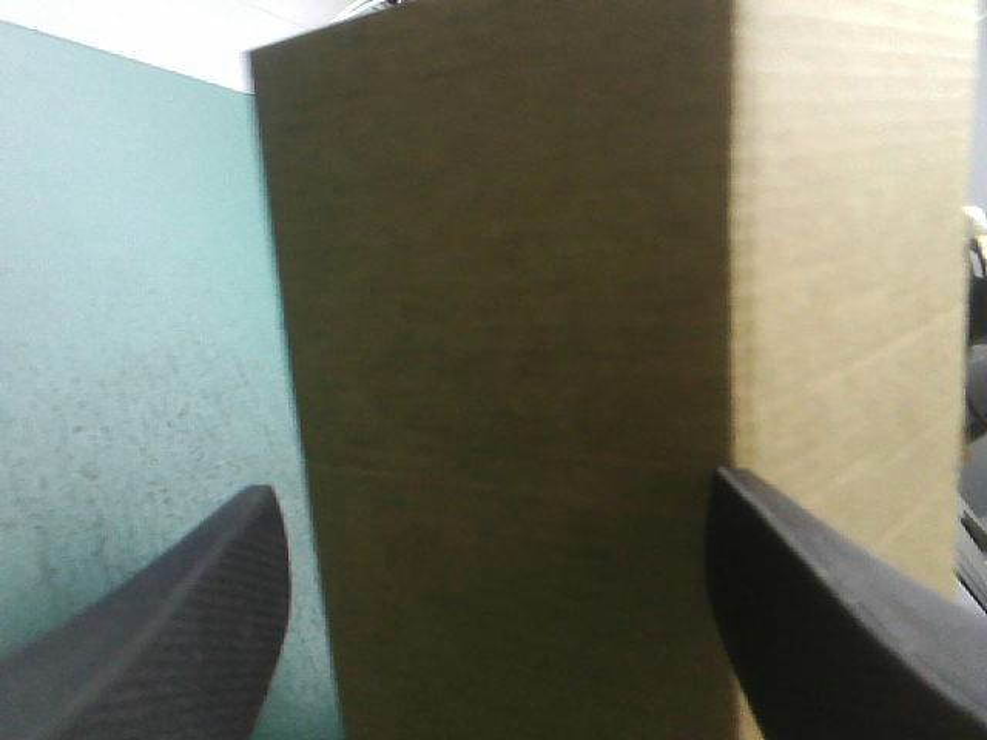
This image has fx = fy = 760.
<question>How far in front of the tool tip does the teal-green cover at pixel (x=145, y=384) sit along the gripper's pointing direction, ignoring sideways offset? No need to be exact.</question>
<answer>31 centimeters.</answer>
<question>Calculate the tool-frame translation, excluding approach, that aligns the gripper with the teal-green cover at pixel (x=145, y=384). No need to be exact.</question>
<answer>Shift 20 centimeters to the left and 12 centimeters down.</answer>
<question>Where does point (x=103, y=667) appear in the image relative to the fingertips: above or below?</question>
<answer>Point (x=103, y=667) appears below the fingertips in the image.</answer>
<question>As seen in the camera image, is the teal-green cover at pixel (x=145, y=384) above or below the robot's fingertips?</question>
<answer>The teal-green cover at pixel (x=145, y=384) appears above the robot's fingertips in the camera image.</answer>
